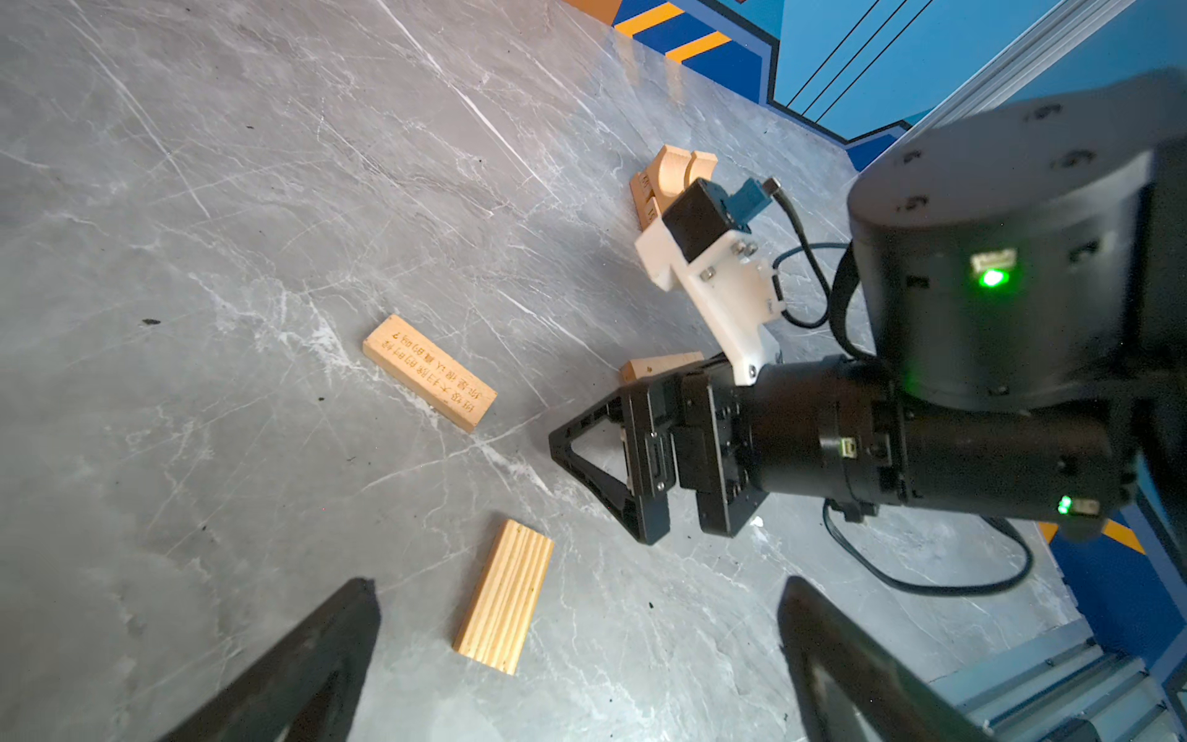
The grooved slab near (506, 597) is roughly 31 mm across.
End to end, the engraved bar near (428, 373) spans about 75 mm.
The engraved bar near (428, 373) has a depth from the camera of 238 mm.
